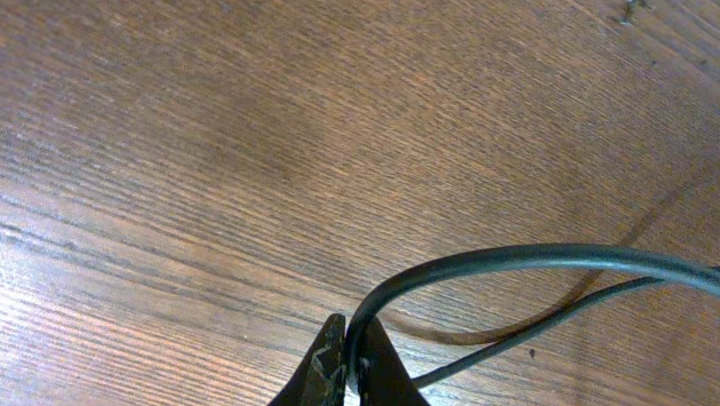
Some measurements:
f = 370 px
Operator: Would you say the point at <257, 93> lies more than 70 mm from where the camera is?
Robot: Yep.
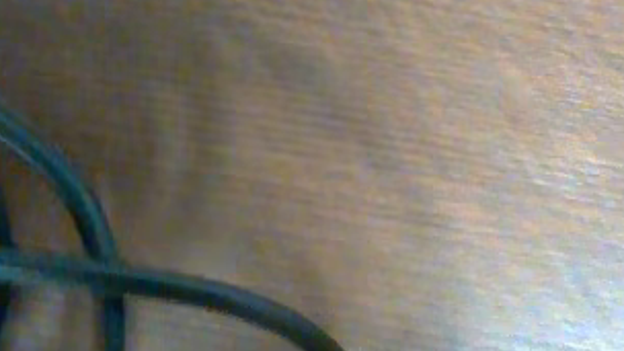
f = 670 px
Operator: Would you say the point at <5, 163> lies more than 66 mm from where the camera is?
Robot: Yep.
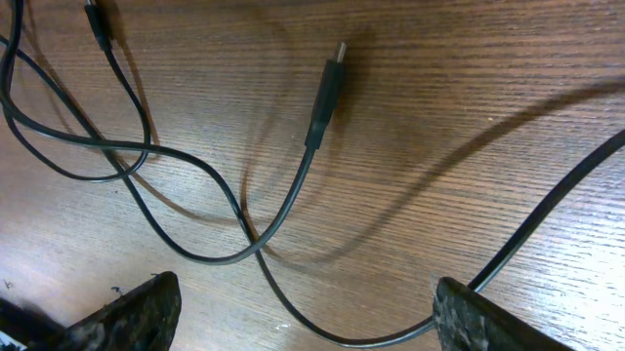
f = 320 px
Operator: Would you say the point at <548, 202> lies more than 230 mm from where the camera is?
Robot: Nope.
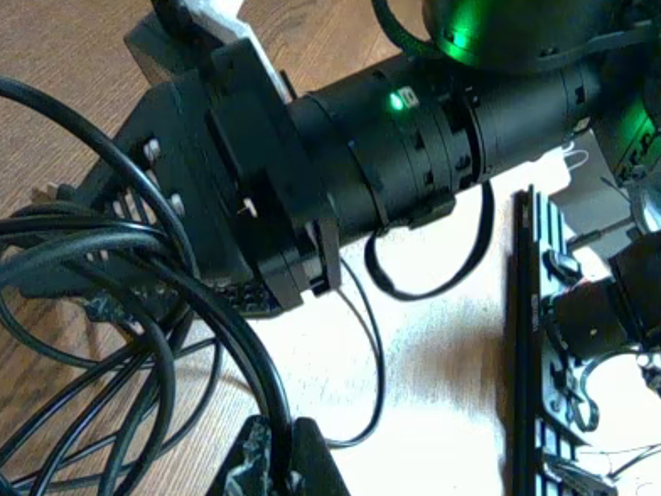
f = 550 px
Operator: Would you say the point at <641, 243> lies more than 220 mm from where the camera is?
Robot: Yep.
